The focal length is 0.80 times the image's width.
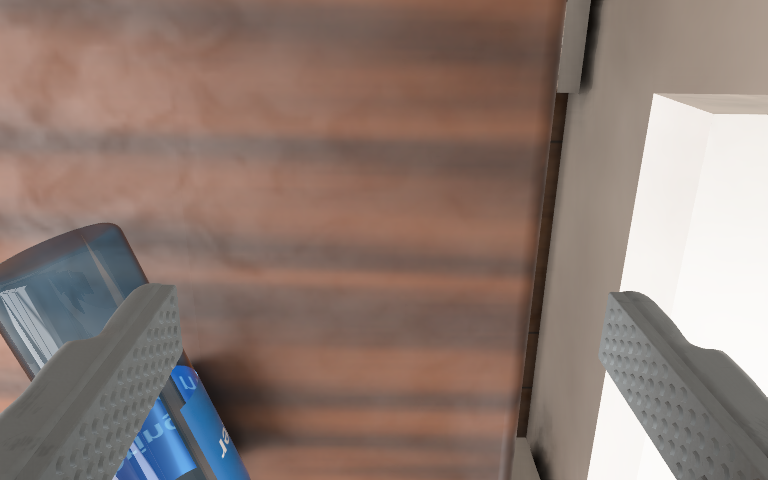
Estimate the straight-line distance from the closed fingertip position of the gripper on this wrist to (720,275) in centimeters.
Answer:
15.3

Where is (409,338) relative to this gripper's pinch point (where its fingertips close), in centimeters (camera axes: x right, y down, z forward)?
(1.2, 3.3, 18.1)

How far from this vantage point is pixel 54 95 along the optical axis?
0.29 metres

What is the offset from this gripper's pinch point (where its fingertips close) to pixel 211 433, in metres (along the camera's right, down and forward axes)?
(-0.091, 0.078, 0.155)

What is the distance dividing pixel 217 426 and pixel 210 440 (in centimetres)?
1.1

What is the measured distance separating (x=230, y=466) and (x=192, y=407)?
0.142ft

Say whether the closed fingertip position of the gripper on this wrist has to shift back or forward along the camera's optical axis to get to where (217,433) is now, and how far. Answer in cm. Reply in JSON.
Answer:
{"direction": "forward", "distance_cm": 16.0}

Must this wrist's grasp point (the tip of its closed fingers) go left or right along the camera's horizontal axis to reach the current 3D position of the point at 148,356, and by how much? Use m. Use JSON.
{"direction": "left", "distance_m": 0.055}

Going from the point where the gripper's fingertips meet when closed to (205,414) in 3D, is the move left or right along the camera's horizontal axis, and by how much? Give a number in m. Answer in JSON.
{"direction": "left", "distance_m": 0.093}

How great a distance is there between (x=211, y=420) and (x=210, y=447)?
0.044 ft

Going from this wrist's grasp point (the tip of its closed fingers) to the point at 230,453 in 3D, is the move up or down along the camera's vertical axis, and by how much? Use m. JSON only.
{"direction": "down", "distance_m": 0.092}

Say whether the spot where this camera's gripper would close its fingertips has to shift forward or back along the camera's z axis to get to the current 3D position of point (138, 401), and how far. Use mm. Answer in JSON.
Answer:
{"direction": "back", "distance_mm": 30}

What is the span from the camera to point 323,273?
32.8 cm

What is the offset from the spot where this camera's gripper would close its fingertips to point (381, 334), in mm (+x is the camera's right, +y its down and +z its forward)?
(-4, 31, 179)

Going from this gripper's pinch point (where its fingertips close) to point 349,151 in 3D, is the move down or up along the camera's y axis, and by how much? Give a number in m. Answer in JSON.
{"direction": "up", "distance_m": 0.065}

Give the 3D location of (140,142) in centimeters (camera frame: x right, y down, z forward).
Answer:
(-11.8, -4.7, 30.1)

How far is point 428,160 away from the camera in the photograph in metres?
0.31

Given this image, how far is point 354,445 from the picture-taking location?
36.9cm

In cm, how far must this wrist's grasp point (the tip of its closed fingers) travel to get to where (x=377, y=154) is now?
15.6

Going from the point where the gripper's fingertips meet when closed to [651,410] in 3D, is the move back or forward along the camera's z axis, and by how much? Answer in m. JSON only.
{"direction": "back", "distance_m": 0.028}
